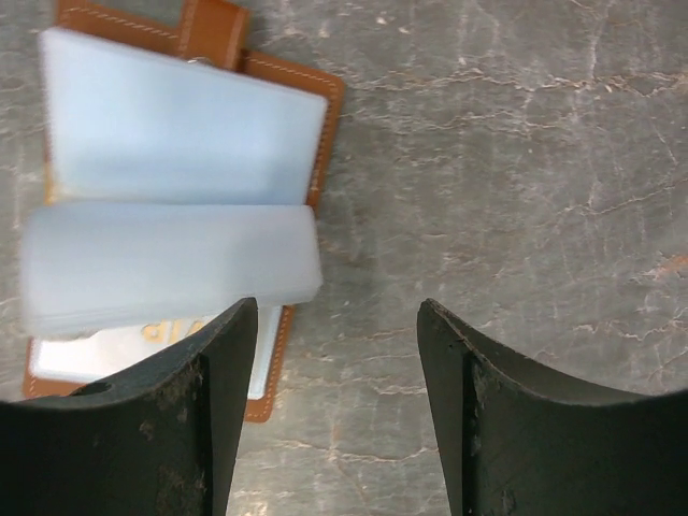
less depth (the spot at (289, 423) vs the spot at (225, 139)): The spot at (225, 139).
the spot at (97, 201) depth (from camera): 0.146 m.
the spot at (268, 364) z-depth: 0.194 m.
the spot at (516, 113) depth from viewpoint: 0.199 m.
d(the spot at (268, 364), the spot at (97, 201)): 0.099 m.
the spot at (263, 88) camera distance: 0.154 m.
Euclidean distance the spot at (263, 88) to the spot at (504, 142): 0.116 m.
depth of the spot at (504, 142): 0.201 m.
